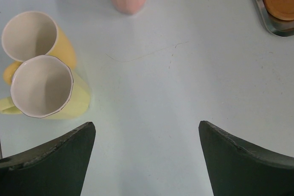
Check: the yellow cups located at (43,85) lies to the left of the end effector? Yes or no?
yes
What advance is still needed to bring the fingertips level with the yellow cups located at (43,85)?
100 millimeters
